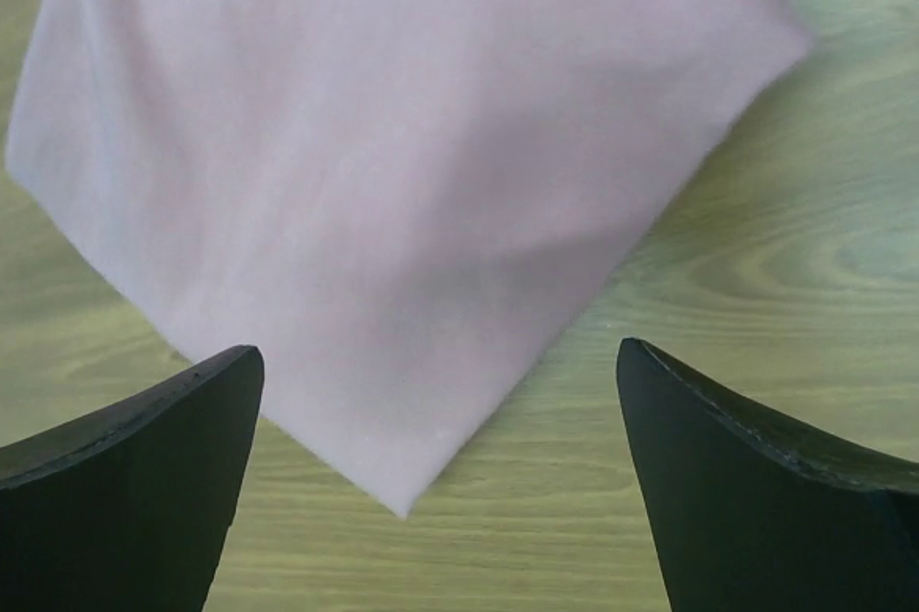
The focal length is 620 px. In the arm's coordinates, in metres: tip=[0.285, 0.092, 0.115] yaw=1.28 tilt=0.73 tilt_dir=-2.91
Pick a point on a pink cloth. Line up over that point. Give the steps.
Pink cloth: pixel (359, 136)
Where the gripper would land: (542, 271)
Error right in the image ≈ -0.072 m
Error up in the image ≈ 0.047 m
Image right, in the arm's axes = (cos(yaw), sin(yaw)) = (cos(1.28), sin(1.28)) = (0.287, 0.958)
Image up, in the arm's axes = (-sin(yaw), cos(yaw)) = (-0.958, 0.287)
Move = error right × image right + error up × image up = -0.072 × (0.287, 0.958) + 0.047 × (-0.958, 0.287) = (-0.066, -0.055) m
Target = tip + move = (0.285, 0.092) + (-0.066, -0.055) = (0.219, 0.037) m
Distance to move = √((-0.066)² + (-0.055)²) = 0.086 m
Lined up before moving (within 0.02 m)? 0.086 ≥ 0.02, so no
